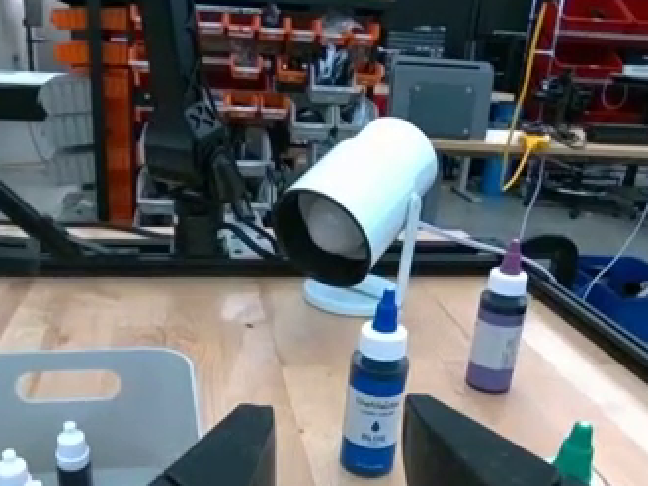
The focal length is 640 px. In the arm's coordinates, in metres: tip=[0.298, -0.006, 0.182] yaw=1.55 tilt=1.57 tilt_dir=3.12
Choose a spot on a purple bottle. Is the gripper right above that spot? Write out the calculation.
Purple bottle: at (504, 303)
Where the gripper would land: below the image
Error right in the image: about 0.151 m
Error up in the image: about 0.326 m
Image right, in the arm's axes = (cos(yaw), sin(yaw)) = (cos(1.55), sin(1.55)) = (0.021, 1.000)
Image up, in the arm's axes = (-sin(yaw), cos(yaw)) = (-1.000, 0.021)
Move = error right * image right + error up * image up = 0.151 * (0.021, 1.000) + 0.326 * (-1.000, 0.021) = (-0.323, 0.158) m
New position = tip + move = (0.298, -0.006) + (-0.323, 0.158) = (-0.025, 0.152) m
Distance to move = sqrt((-0.323)^2 + 0.158^2) = 0.360 m
Lined up (within 0.02 m)? 0.360 >= 0.02, so no
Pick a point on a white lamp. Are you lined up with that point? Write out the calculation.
White lamp: at (346, 208)
Where the gripper would land: below the image
Error right in the image: about 0.046 m
Error up in the image: about 0.412 m
Image right, in the arm's axes = (cos(yaw), sin(yaw)) = (cos(1.55), sin(1.55)) = (0.021, 1.000)
Image up, in the arm's axes = (-sin(yaw), cos(yaw)) = (-1.000, 0.021)
Move = error right * image right + error up * image up = 0.046 * (0.021, 1.000) + 0.412 * (-1.000, 0.021) = (-0.411, 0.055) m
New position = tip + move = (0.298, -0.006) + (-0.411, 0.055) = (-0.113, 0.049) m
Distance to move = sqrt((-0.411)^2 + 0.055^2) = 0.415 m
Lined up (within 0.02 m)? 0.415 >= 0.02, so no
